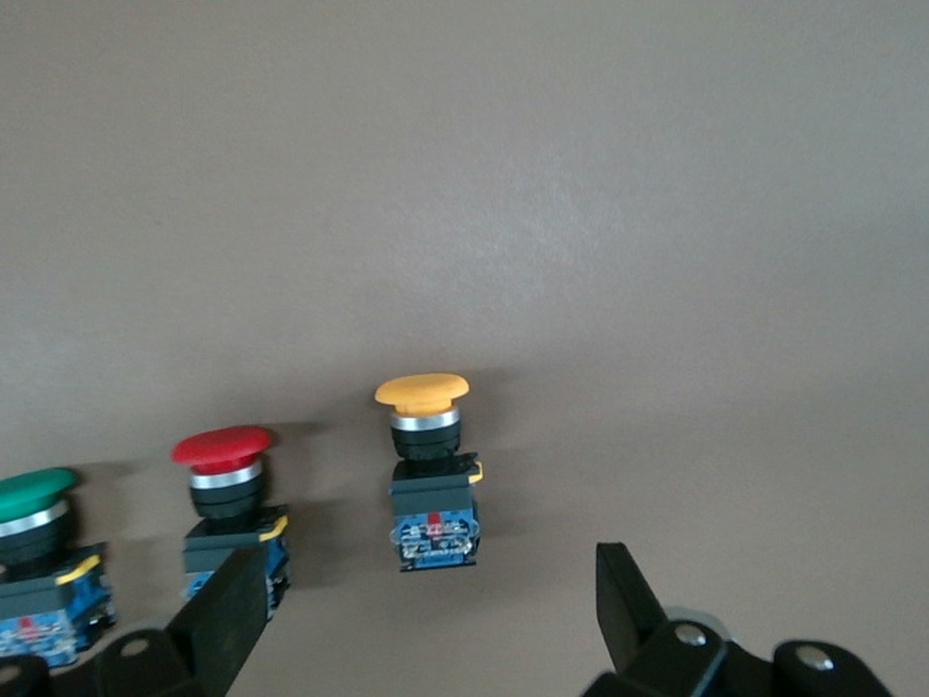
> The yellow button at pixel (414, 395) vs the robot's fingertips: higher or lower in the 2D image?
higher
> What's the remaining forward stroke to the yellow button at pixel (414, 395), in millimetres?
74 millimetres
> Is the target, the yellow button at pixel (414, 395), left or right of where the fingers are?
left
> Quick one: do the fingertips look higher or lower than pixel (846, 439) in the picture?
lower
